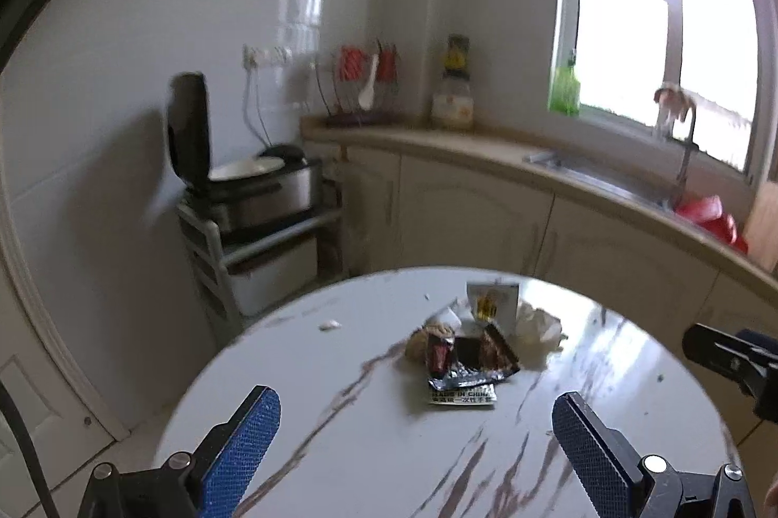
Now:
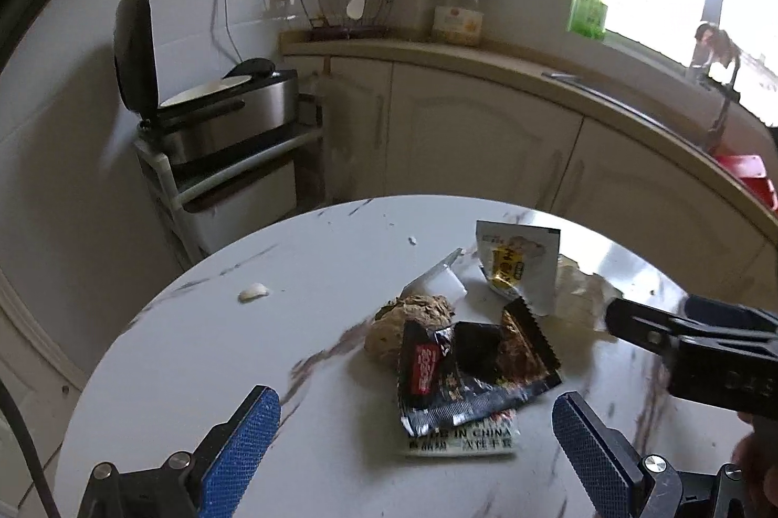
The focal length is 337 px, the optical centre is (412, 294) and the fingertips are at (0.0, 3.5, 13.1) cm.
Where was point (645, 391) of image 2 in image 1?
[583, 381]
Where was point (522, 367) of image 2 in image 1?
[495, 360]
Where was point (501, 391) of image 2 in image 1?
[483, 374]
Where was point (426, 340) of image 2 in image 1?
[440, 343]
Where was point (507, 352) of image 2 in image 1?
[485, 351]
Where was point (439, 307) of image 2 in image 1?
[446, 328]
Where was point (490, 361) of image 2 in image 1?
[476, 357]
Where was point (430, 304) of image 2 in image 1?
[441, 326]
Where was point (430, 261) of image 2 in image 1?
[440, 305]
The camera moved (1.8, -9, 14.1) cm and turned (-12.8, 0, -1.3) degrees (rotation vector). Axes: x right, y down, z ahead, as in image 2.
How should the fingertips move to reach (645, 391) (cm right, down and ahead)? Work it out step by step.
Same point in image 1: (583, 381)
Lens distortion: too large to triangulate
Depth ≈ 21.0 cm
Right of the camera ≈ 18.4 cm
Down from the camera ≈ 7.7 cm
Offset = (right, down, depth) - fingertips = (18.4, 7.7, 21.0) - (0.0, 3.5, 13.1) = (18.4, 4.2, 7.9) cm
Would closing now pinch that exact spot? no
